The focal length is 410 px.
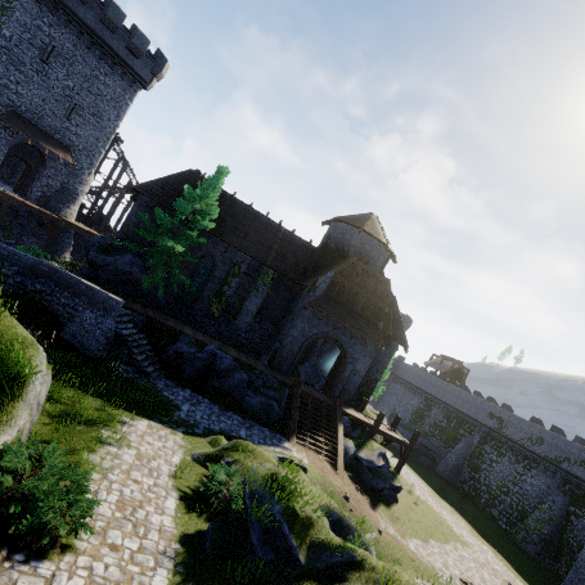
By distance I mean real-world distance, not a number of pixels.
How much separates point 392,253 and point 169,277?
54.6ft

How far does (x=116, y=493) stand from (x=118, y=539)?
1.67 meters

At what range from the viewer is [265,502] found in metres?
9.02

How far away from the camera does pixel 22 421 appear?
7666mm

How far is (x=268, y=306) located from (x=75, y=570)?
77.1 ft

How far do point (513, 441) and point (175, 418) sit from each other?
37.5 meters

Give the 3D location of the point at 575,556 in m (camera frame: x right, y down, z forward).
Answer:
(22.43, 20.90, 28.91)

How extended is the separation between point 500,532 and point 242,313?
2934 cm

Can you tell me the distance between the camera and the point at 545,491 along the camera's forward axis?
34030 mm

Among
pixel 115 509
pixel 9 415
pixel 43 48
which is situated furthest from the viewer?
pixel 43 48

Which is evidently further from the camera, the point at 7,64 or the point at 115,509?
the point at 7,64

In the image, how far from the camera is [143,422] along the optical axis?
1422 centimetres

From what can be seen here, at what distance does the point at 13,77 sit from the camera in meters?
33.9

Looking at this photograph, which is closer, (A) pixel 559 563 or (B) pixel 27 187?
(A) pixel 559 563

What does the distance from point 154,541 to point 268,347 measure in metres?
21.7

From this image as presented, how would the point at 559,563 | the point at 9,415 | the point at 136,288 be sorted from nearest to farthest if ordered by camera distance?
the point at 9,415
the point at 136,288
the point at 559,563

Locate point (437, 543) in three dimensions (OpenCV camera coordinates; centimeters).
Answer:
(867, 1496, 2254)

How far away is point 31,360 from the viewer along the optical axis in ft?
28.0

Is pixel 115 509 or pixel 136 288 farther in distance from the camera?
pixel 136 288

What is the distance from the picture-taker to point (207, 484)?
10304 mm

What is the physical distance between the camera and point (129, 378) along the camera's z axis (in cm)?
1795

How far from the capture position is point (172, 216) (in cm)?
2816

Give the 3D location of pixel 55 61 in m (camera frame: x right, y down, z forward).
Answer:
(-18.00, -17.60, 35.45)
